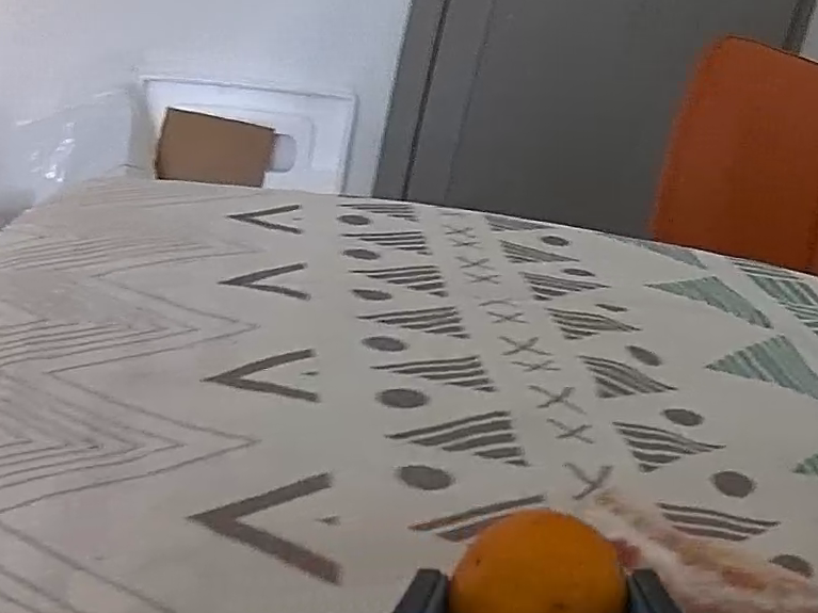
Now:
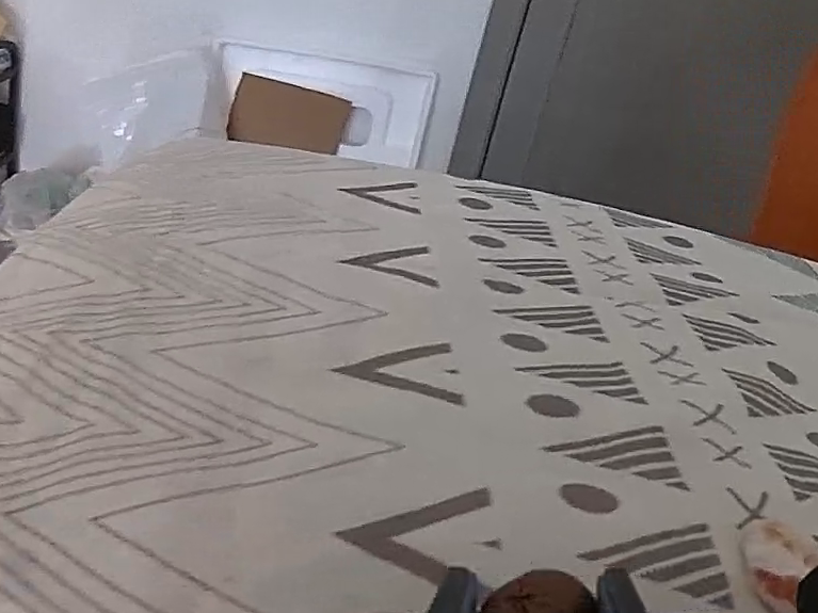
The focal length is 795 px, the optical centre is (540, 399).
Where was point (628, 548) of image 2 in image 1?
[460, 519]
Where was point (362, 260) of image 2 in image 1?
[241, 280]
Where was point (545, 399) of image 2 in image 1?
[396, 393]
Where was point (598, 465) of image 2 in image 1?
[440, 448]
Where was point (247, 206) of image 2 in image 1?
[140, 238]
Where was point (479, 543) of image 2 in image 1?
[318, 520]
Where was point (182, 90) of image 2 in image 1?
[110, 128]
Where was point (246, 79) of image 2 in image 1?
[171, 114]
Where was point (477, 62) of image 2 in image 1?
[395, 82]
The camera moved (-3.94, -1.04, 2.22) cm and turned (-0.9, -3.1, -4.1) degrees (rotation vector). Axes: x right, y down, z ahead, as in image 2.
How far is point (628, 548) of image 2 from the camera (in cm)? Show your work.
Same point in image 1: (460, 519)
Lens distortion: small
Without the rotation = (460, 519) rotated by (0.9, 3.1, 4.1) degrees = (495, 501)
Parallax in x = 495 − 628 = -133 px
Pixels from centre = 495 − 540 = -45 px
Depth = (focal length × move right − pixels from centre × move ahead) / parallax = (795 × (-3.94) − (-45) × 2.22) / (-133) = (-3132.3 − (-99.9)) / (-133) = -3032.4 / (-133) = 22.8 cm
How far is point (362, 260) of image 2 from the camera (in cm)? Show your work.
Same point in image 1: (241, 280)
Lens distortion: too large to triangulate
Depth by eye ≈ 33.5 cm
